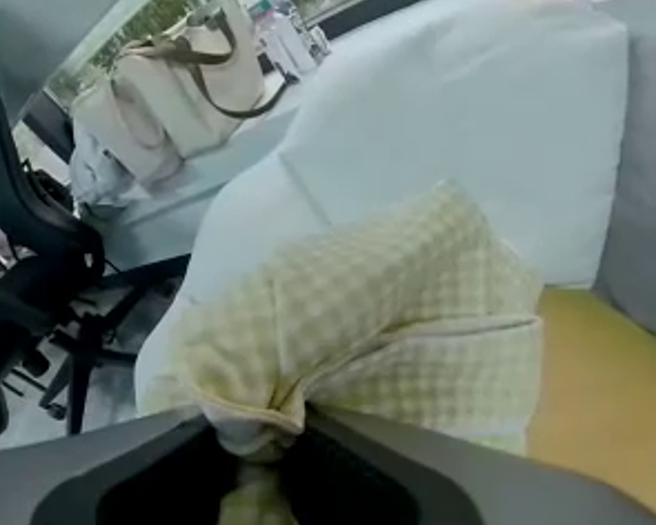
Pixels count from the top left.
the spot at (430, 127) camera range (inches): 15.6
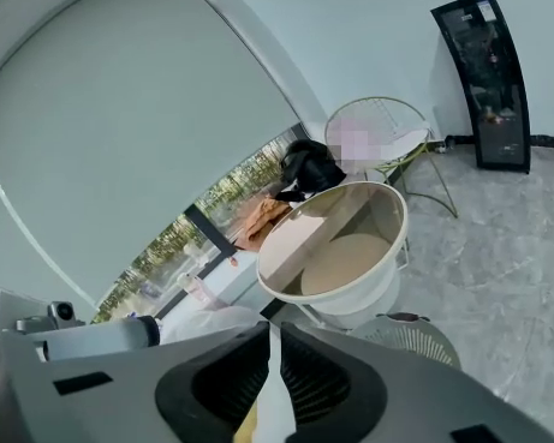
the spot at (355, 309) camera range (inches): 22.8
